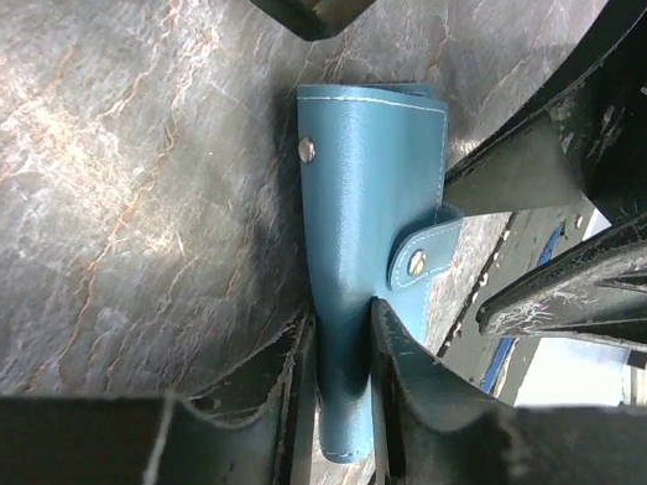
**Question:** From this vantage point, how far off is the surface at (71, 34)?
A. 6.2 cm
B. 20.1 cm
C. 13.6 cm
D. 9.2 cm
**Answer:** D

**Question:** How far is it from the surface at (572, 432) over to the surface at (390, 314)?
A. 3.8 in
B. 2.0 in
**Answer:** A

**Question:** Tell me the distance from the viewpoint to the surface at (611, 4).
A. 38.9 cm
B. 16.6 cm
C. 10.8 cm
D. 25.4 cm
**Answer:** B

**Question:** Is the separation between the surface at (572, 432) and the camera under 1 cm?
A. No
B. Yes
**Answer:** A

